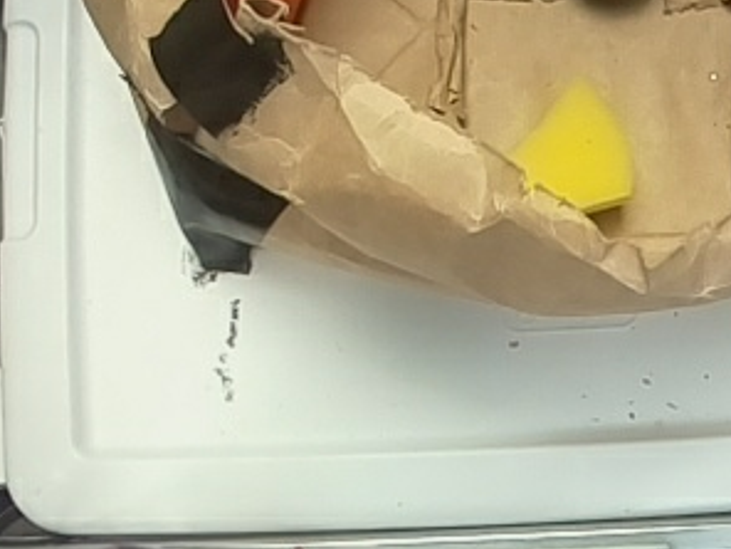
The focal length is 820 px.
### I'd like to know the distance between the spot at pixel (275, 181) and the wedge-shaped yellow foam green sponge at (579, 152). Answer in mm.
113 millimeters

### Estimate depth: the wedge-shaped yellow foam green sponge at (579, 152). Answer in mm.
265 millimeters

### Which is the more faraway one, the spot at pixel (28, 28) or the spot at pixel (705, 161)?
The spot at pixel (28, 28)

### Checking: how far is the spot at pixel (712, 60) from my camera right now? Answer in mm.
286 millimeters

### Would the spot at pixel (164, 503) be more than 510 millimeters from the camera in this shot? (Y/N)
N

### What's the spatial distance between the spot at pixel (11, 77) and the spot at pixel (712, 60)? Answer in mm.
264 millimeters

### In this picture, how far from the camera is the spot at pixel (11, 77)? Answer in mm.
327 millimeters

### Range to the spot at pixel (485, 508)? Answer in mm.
280 millimeters

